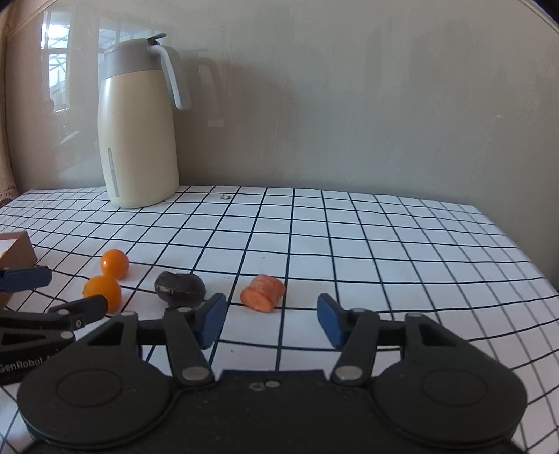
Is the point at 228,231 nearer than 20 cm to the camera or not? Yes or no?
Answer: no
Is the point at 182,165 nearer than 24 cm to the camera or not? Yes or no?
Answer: no
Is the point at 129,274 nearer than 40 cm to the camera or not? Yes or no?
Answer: yes
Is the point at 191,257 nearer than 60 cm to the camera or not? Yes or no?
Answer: yes
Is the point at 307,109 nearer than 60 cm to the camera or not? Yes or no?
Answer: yes
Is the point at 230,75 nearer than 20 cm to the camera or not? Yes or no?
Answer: no
